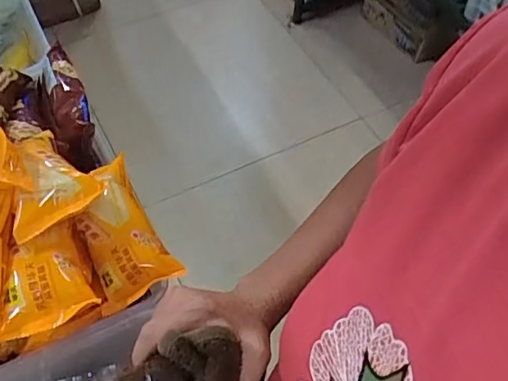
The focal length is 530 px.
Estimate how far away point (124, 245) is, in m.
0.385
